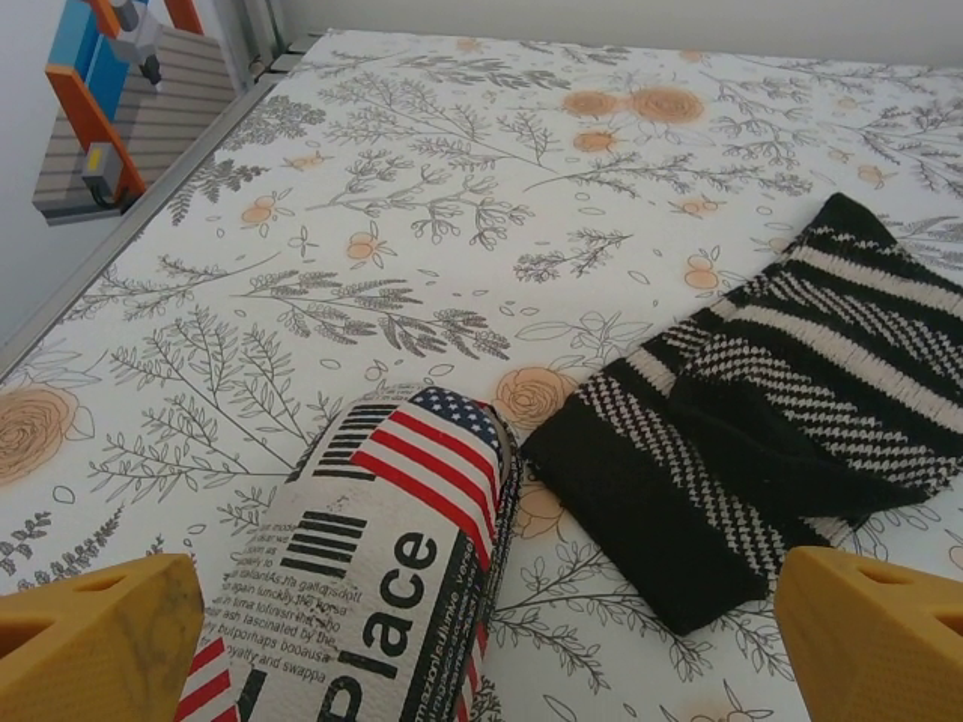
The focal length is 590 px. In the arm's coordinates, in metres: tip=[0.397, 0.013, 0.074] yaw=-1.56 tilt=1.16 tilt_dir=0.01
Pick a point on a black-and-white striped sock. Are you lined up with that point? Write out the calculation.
Black-and-white striped sock: pixel (753, 436)
Where the gripper would land if lowered straight down: (491, 676)
Offset right in the image ≈ 0.078 m
Offset up in the image ≈ 0.061 m
Image right, in the arm's axes = (cos(yaw), sin(yaw)) = (cos(-1.56), sin(-1.56)) = (0.011, -1.000)
Image up, in the arm's axes = (-sin(yaw), cos(yaw)) = (1.000, 0.011)
Move = offset right * image right + offset up * image up = 0.078 * (0.011, -1.000) + 0.061 * (1.000, 0.011) = (0.062, -0.077) m
New position = tip + move = (0.397, 0.013) + (0.062, -0.077) = (0.459, -0.064) m
Distance to move = sqrt(0.062^2 + (-0.077)^2) = 0.099 m
Lined up (within 0.02 m)? 0.099 >= 0.02, so no
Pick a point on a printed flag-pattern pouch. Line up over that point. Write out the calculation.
Printed flag-pattern pouch: pixel (376, 572)
Where the gripper would land if lowered straight down: (491, 676)
Offset right in the image ≈ -0.025 m
Offset up in the image ≈ 0.015 m
Image right, in the arm's axes = (cos(yaw), sin(yaw)) = (cos(-1.56), sin(-1.56)) = (0.011, -1.000)
Image up, in the arm's axes = (-sin(yaw), cos(yaw)) = (1.000, 0.011)
Move = offset right * image right + offset up * image up = -0.025 * (0.011, -1.000) + 0.015 * (1.000, 0.011) = (0.015, 0.025) m
New position = tip + move = (0.397, 0.013) + (0.015, 0.025) = (0.412, 0.038) m
Distance to move = sqrt(0.015^2 + 0.025^2) = 0.029 m
Lined up before the move (within 0.02 m)? 0.029 >= 0.02, so no
